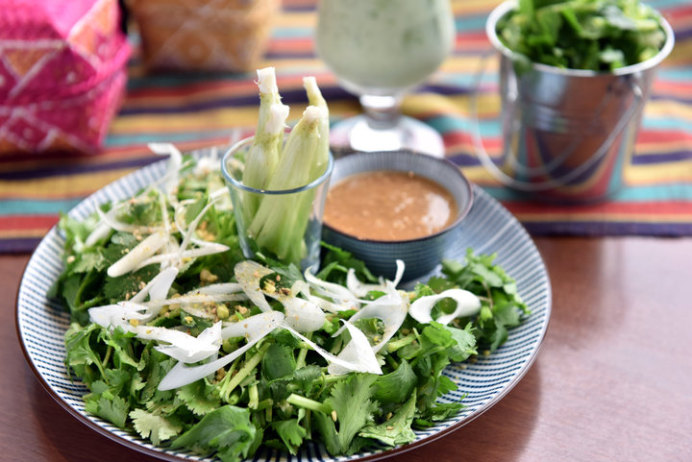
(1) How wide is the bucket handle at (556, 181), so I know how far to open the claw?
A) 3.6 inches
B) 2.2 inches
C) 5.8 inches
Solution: A)
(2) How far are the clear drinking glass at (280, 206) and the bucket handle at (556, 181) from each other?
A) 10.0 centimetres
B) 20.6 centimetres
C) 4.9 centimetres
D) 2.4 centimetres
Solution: B)
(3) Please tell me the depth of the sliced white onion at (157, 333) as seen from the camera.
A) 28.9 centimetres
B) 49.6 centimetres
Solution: B)
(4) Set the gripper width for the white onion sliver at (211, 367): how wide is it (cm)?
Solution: 1.5 centimetres
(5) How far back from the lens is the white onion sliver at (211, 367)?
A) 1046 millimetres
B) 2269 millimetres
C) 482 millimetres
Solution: C)
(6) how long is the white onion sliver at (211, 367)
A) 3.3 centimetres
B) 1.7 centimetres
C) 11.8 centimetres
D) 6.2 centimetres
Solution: D)
